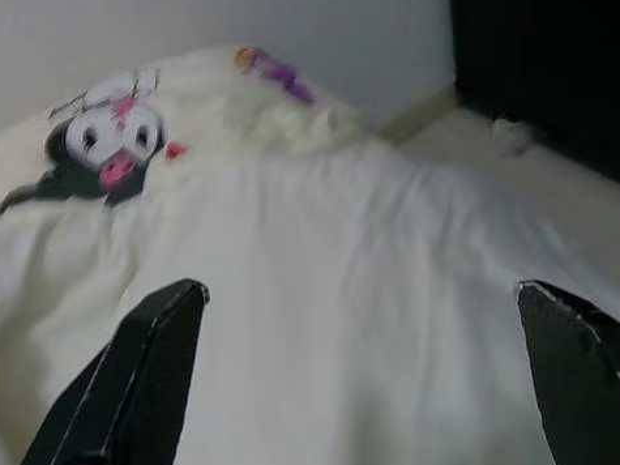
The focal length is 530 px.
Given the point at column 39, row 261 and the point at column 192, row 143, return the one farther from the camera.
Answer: The point at column 192, row 143.
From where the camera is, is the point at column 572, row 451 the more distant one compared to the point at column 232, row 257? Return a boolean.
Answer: False
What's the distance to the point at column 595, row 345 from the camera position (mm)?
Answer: Approximately 80 millimetres.
